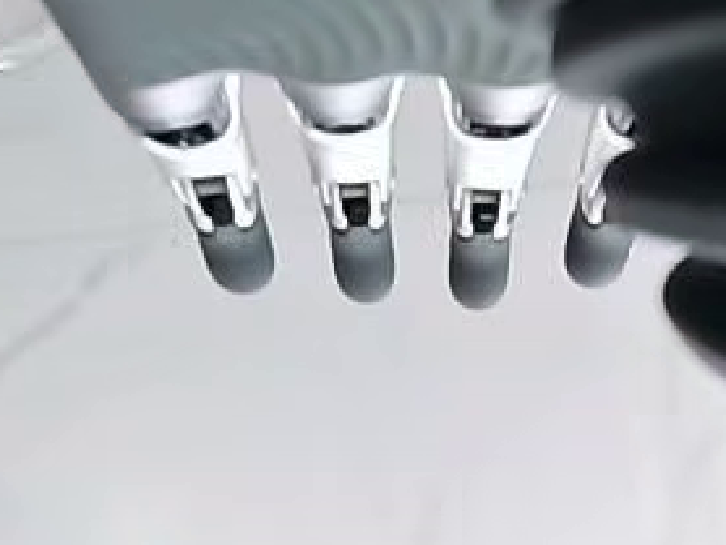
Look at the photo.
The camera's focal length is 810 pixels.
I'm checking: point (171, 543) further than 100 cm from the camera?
nope
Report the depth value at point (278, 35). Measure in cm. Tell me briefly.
10.2 cm or so.
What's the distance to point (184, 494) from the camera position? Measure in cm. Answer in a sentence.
Its depth is about 82.5 cm.
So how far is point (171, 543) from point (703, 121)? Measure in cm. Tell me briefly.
roughly 81.6 cm
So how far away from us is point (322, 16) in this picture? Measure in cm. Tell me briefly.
Somewhere near 9.8 cm.
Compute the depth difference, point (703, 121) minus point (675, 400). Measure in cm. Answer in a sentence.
That's about -105.3 cm.
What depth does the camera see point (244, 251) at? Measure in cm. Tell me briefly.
Depth: 18.4 cm.
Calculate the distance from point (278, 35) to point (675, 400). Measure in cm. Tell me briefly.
Somewhere around 114.4 cm.
